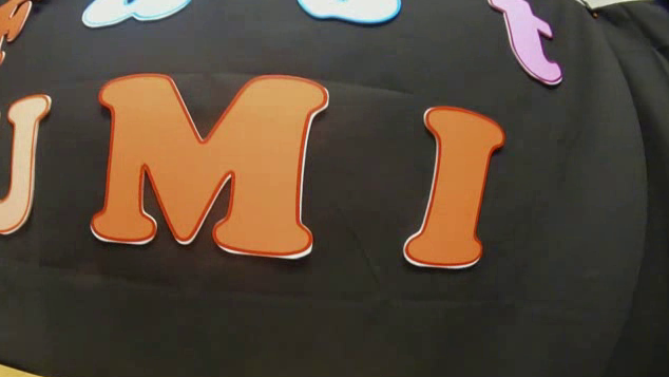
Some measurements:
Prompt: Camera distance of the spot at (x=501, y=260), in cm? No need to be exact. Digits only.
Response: 56

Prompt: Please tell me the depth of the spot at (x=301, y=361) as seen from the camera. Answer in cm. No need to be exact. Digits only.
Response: 50

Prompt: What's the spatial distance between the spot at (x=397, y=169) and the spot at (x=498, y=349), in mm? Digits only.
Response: 454

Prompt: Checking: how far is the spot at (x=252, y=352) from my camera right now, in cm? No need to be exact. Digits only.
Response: 48

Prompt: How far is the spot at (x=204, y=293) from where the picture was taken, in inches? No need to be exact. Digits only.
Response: 18

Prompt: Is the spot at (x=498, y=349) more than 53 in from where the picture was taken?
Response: no

